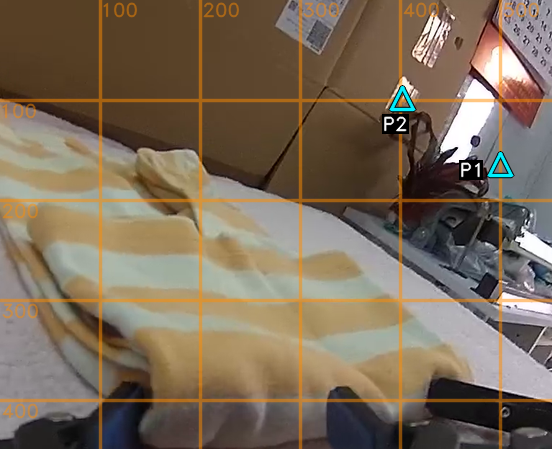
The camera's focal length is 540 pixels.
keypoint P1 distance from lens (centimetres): 113.0
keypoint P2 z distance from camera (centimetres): 78.1
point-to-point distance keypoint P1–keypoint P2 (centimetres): 47.1
